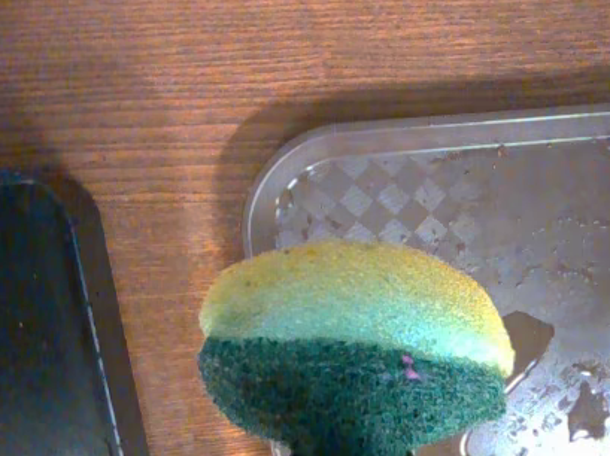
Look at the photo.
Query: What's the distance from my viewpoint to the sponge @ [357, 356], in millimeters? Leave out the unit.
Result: 74
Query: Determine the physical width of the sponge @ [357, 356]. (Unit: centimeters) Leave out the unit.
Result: 4.5
